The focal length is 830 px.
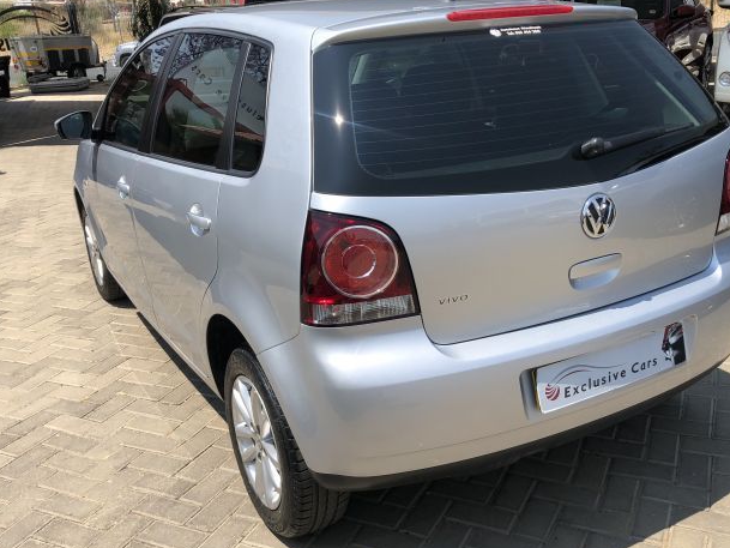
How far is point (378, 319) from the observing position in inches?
90.6

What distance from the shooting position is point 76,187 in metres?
5.21

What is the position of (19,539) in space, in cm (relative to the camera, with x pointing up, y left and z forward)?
(-96, 125, 304)

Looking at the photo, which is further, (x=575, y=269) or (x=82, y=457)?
(x=82, y=457)

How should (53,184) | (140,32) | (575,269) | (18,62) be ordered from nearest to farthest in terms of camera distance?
(575,269) < (53,184) < (140,32) < (18,62)

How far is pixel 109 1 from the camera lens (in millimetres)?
48609

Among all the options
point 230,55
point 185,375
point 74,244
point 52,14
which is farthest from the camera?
point 52,14

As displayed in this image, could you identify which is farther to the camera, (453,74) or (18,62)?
(18,62)

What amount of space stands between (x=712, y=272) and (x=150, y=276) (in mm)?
2327

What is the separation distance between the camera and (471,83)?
2.52 metres

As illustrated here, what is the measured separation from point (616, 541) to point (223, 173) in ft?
5.91

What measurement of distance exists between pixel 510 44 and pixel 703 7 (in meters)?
11.9

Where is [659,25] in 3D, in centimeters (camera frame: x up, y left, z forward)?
(354, -421, 1178)

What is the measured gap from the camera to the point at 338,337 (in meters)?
2.31

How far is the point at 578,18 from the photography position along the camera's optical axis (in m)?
2.84

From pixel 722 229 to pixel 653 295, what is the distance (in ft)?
1.45

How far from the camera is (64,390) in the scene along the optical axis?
13.8 ft

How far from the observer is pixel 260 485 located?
2878 mm

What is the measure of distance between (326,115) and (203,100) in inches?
37.4

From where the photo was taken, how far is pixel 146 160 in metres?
3.55

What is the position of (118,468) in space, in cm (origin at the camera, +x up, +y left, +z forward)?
(-80, 101, 344)

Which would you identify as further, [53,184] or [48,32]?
[48,32]

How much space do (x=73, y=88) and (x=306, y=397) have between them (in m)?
23.5
